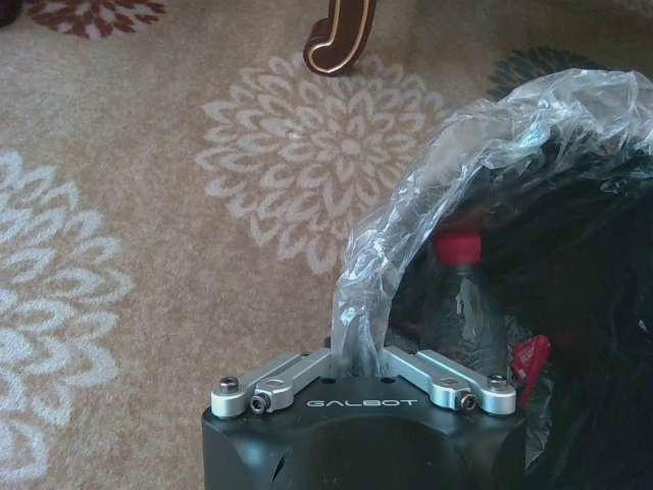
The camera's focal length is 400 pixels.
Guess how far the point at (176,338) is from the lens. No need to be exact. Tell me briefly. Somewhere near 0.46 metres.
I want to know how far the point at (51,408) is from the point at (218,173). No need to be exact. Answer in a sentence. I'd say 0.34 metres.
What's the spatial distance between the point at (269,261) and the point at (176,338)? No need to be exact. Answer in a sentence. It comes to 0.14 metres.
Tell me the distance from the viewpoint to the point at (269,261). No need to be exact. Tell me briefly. Maybe 0.52 metres.
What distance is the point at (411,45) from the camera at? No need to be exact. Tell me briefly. Around 0.76 metres.
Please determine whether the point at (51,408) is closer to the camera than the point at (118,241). yes
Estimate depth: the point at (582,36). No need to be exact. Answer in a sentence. The depth is 0.88 metres.
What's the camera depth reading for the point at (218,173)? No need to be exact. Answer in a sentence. The depth is 0.56 metres.
